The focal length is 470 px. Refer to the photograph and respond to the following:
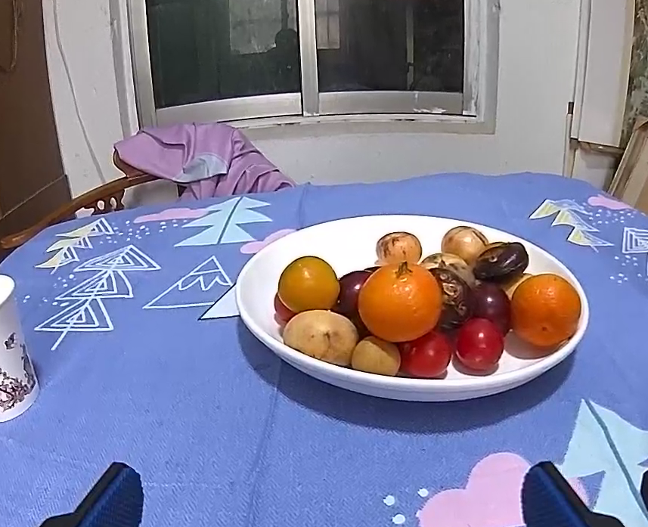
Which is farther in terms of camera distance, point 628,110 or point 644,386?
point 628,110

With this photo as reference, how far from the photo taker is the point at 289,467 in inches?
8.75

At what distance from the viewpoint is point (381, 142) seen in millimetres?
1424

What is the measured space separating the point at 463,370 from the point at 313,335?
9.7 centimetres

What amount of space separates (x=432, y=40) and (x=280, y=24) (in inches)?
19.56

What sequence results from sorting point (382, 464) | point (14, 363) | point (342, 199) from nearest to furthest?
point (382, 464)
point (14, 363)
point (342, 199)

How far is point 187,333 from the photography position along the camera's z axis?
0.34 meters

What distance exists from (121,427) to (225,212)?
35.2cm

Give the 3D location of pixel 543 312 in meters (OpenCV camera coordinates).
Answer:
(0.133, 0.026, 0.260)

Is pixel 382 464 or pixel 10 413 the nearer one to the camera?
pixel 382 464

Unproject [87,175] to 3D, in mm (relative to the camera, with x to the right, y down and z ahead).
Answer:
(-762, -309, 1362)

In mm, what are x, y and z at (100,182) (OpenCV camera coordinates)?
(-721, -285, 1380)

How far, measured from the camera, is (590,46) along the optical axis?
1252 mm

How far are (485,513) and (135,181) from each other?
114.0cm

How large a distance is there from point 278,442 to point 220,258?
25.0 centimetres

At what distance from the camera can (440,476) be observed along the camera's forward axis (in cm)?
21.2

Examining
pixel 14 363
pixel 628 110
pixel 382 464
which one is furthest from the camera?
pixel 628 110

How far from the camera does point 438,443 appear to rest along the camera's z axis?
23.4cm

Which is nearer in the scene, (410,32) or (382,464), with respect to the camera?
(382,464)

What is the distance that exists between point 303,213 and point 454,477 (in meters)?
0.38

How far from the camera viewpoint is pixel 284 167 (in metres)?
1.44

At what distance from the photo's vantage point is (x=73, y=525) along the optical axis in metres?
0.07

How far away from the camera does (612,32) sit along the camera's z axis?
3.997 feet
